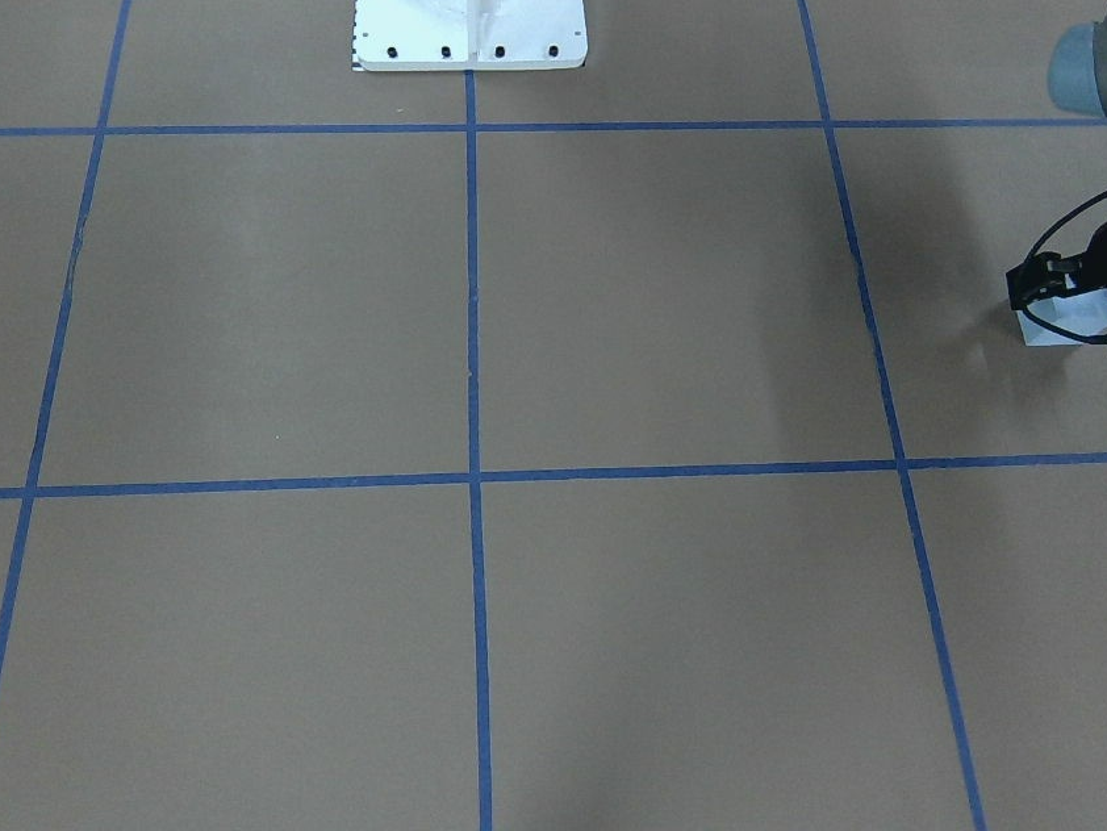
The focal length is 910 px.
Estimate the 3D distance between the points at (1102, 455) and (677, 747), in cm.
50.2
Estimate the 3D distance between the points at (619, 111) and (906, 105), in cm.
33.3
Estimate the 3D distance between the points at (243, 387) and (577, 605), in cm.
37.5
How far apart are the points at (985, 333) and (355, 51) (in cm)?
74.1
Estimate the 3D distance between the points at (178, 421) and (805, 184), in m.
0.689
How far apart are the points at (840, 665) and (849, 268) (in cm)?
40.4
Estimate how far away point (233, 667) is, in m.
0.759
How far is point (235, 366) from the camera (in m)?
0.872
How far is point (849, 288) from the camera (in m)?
0.940
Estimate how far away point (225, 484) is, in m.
0.821
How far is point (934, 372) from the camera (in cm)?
90.2
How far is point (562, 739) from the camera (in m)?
0.747
